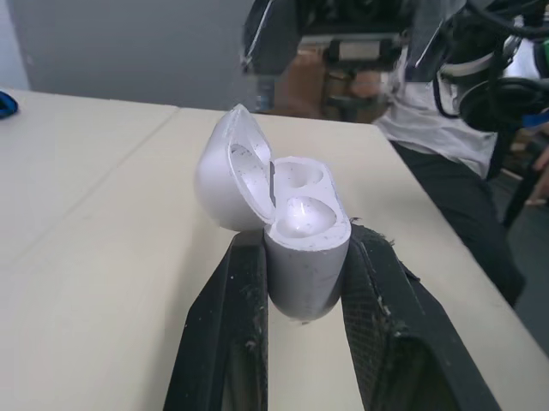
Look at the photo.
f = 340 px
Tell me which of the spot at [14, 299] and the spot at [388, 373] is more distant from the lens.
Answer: spot at [14, 299]
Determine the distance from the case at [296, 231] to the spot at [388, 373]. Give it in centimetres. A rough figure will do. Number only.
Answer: 3
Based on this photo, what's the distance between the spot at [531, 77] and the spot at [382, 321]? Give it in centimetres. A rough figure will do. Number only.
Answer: 29
